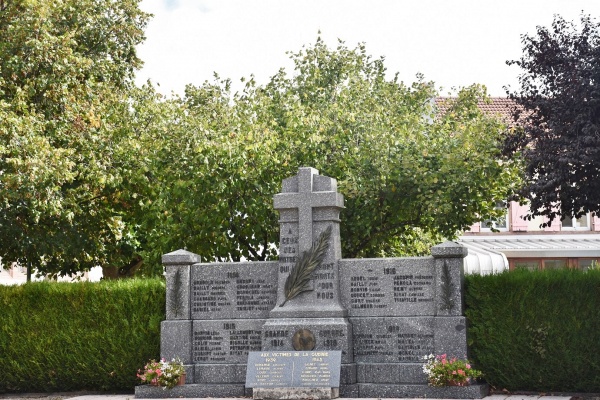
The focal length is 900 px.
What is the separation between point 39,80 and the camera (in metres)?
21.0

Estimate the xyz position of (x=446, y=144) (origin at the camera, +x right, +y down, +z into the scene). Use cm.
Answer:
(336, -127, 2070)

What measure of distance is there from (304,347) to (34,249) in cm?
1124

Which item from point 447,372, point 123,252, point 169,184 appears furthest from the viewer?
point 123,252

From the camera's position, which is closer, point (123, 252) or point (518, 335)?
point (518, 335)

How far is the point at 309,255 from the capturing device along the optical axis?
16203 millimetres

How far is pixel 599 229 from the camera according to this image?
40469 millimetres

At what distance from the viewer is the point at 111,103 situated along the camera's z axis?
81.6 feet

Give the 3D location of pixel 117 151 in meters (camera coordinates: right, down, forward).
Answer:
(-4.78, -1.27, 23.66)

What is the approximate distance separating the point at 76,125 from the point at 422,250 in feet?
35.5

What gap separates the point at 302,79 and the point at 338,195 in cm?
1395

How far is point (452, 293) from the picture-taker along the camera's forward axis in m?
15.6

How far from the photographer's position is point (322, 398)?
1486 centimetres

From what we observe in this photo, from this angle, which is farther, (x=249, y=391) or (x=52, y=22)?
(x=52, y=22)

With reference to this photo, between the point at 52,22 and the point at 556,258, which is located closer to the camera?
the point at 52,22

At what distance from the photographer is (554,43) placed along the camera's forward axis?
1714cm

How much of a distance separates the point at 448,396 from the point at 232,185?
25.2ft

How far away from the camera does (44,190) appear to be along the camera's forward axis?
19.8 metres

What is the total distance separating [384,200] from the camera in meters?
20.6

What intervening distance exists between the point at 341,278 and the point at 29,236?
10.7m

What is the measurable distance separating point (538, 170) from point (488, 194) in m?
3.90

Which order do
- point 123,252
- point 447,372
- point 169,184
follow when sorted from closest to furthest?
point 447,372, point 169,184, point 123,252

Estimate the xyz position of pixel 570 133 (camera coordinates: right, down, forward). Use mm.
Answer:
(4878, -1199, 16281)
